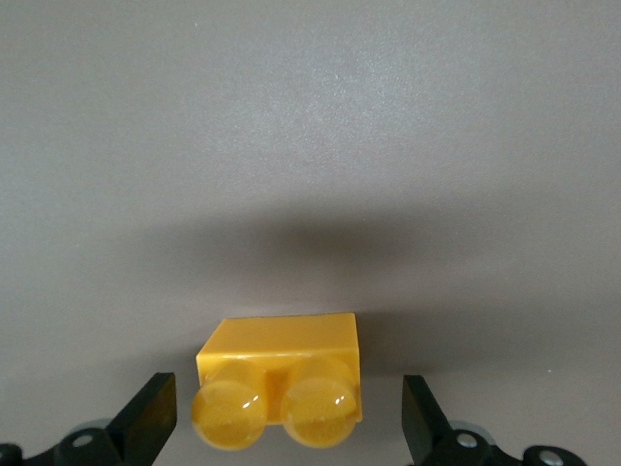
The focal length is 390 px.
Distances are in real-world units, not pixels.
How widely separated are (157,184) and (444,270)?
13.4 cm

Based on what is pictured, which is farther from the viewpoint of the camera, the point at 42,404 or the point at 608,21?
the point at 42,404

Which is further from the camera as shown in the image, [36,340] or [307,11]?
[36,340]

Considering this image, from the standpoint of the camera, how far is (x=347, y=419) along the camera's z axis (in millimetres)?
132

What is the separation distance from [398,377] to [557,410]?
0.078 metres

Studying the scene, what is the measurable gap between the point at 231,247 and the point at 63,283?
3.25 inches

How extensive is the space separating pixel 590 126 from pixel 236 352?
173mm

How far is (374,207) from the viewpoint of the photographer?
6.71 inches

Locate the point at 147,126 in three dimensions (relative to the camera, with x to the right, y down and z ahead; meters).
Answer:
(-0.071, -0.046, 0.169)

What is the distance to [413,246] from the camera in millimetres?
172

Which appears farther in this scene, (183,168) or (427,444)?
(183,168)

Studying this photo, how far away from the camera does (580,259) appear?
6.68 inches

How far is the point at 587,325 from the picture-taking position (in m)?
0.174

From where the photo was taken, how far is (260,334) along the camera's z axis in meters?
0.163

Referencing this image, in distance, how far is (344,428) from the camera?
0.433 ft

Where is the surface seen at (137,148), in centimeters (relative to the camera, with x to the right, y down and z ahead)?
(-7.6, -3.7, 17.1)

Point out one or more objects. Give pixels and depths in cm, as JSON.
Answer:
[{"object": "yellow block", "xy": [281, 383], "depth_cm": 14.6}]

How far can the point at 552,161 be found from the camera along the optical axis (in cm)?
16.4
